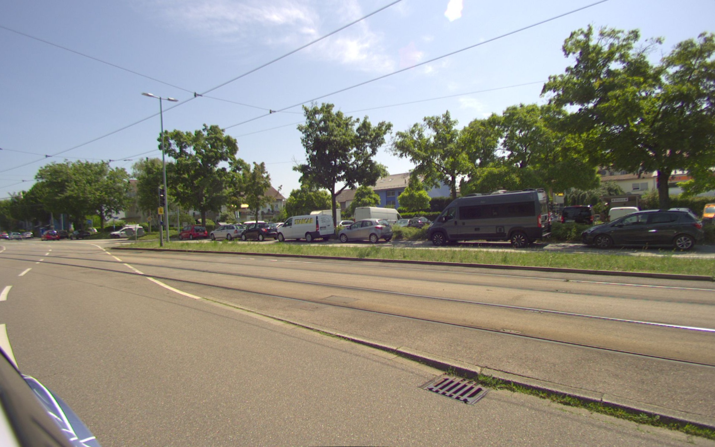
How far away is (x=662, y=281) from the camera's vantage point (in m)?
7.42

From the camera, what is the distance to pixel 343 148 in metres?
29.6

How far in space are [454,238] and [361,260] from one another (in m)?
8.00

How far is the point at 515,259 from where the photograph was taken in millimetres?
10570

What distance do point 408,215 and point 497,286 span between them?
50.7 metres

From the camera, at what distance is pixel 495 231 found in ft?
58.3

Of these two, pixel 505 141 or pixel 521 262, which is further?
pixel 505 141

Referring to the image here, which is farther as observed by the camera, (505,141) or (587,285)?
(505,141)

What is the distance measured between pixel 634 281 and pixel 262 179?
3200cm

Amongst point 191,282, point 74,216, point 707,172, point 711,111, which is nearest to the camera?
point 191,282

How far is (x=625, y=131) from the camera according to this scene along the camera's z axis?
15189mm

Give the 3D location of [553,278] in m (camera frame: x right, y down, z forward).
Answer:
(4.57, 1.25, 8.44)

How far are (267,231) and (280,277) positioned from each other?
813 inches

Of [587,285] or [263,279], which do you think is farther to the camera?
[263,279]

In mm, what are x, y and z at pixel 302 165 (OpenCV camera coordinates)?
(-3808, -4270, 28568)

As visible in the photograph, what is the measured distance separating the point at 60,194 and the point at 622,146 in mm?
79150

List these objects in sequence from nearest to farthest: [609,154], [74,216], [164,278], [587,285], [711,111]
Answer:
[587,285]
[164,278]
[711,111]
[609,154]
[74,216]

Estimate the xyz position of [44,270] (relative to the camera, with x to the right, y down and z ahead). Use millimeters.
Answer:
(-12161, 1846, 14679)

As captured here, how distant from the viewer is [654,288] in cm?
690

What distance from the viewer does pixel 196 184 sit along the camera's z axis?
45463mm

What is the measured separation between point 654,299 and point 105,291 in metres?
11.4

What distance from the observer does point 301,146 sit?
2768 centimetres

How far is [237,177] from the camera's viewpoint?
39.4 metres
